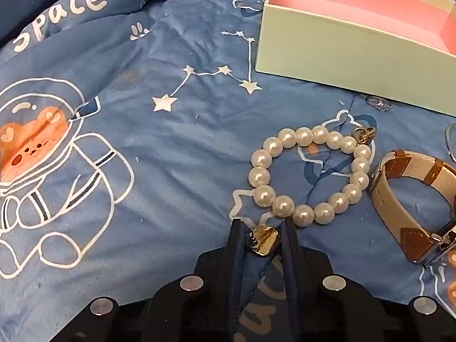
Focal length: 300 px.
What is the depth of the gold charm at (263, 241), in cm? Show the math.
True span ≈ 1.3 cm
Edge pixels: (263, 225), (263, 257)
Span in pixels = 257 − 225 = 32 px
Distance = focal length × true span ÷ span in pixels = 300 × 1.3 ÷ 32 = 12.2 cm
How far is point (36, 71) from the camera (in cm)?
12.7
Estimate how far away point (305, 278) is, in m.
0.083
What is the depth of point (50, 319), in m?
0.076
